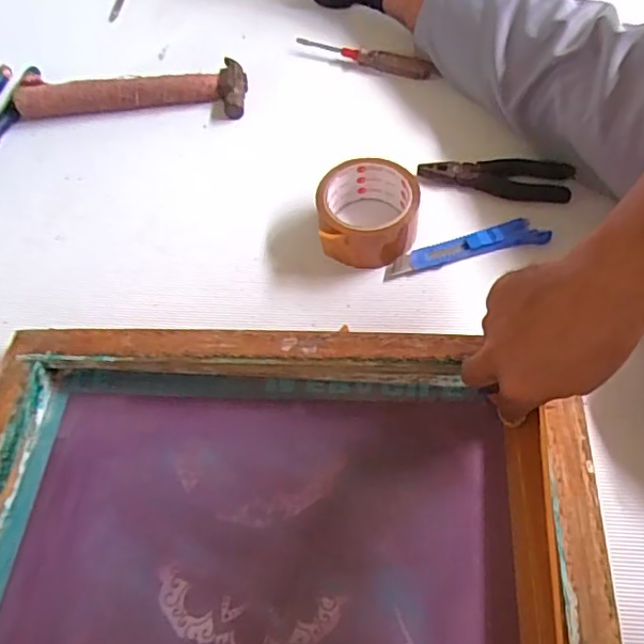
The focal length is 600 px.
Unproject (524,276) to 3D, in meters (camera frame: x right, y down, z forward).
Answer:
(0.134, -0.030, 0.392)

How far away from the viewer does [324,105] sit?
0.691 metres

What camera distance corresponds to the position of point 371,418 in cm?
47.3

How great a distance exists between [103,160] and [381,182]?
1.008ft

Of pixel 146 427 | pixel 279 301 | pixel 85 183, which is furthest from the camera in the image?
pixel 85 183

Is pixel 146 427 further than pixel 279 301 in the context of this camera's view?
No

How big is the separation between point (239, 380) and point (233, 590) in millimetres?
162

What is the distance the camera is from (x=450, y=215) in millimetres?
599

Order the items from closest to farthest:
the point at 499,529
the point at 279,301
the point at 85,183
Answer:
the point at 499,529 → the point at 279,301 → the point at 85,183

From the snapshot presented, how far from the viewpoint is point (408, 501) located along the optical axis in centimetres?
44.2

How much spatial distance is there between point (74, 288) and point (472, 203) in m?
0.393

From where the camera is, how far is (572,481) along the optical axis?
1.341ft

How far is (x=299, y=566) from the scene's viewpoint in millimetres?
425

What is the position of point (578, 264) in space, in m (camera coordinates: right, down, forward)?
(0.155, -0.035, 0.359)

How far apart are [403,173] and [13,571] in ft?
1.493

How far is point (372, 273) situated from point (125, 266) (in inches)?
9.32

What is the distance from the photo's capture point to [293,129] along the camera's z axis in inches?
26.96

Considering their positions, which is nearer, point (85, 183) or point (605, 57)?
point (605, 57)

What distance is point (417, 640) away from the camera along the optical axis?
39.7cm

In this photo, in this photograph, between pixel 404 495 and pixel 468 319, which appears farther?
pixel 468 319

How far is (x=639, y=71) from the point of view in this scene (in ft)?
1.571

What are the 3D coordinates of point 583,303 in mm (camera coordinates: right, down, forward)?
(156, -11, 353)

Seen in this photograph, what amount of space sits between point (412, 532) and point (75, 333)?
0.317 meters
